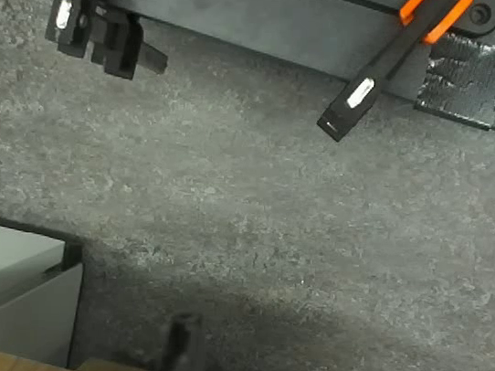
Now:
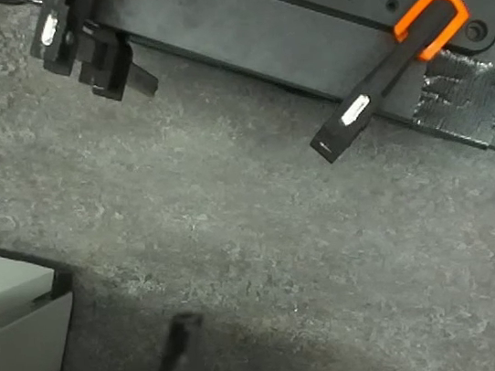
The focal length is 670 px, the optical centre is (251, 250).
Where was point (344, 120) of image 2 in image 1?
[350, 102]
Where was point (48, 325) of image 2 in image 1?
[60, 296]
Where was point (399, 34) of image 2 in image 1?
[404, 17]
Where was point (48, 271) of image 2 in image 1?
[59, 243]
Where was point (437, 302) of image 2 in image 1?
[442, 275]
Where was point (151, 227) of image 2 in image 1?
[159, 200]
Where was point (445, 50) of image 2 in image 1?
[449, 33]
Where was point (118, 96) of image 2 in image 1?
[129, 75]
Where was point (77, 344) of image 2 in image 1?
[87, 314]
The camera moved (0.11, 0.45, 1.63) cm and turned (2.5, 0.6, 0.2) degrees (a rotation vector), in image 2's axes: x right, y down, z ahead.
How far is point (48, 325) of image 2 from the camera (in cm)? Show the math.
In image 1: (60, 296)
Lens distortion: small
With the camera's turn undone = (60, 296) rotated by (-2.5, -0.6, -0.2) degrees = (52, 326)
Disparity in x = 52 − 48 = 4 px, too small to triangulate
Depth ≈ 115.2 cm
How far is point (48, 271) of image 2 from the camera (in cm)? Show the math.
In image 1: (59, 243)
Lens distortion: small
With the camera's turn undone = (59, 243) rotated by (-2.5, -0.6, -0.2) degrees = (51, 273)
Disparity in x = 51 − 48 = 3 px, too small to triangulate
Depth ≈ 112.6 cm
